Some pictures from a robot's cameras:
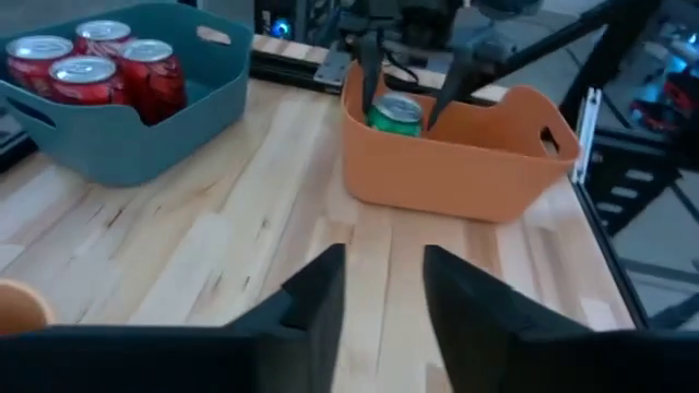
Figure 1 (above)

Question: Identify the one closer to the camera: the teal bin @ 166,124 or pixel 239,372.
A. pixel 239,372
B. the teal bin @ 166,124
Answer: A

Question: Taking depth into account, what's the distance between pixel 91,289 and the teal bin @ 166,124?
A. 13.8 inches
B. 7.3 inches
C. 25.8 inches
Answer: B

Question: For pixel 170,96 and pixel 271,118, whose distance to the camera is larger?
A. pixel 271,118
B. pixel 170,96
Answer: A

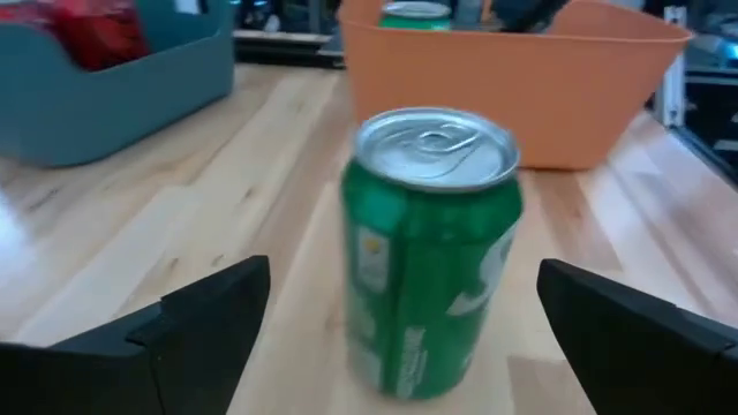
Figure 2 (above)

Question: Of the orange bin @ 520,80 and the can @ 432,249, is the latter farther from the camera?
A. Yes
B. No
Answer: B

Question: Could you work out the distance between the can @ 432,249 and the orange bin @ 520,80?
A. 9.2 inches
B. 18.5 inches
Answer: A

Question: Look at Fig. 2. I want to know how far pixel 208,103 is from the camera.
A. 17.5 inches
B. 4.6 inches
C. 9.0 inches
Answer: A

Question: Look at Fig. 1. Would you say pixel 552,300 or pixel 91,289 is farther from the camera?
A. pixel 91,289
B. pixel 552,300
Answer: B

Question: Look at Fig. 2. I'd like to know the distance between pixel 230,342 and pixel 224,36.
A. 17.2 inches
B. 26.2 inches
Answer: A

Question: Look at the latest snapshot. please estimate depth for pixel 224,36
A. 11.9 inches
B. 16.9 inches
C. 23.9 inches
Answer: B

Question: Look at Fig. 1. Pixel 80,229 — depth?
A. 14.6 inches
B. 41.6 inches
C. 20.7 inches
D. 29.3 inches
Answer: A

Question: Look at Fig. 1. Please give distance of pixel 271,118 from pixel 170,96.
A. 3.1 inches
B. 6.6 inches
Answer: B

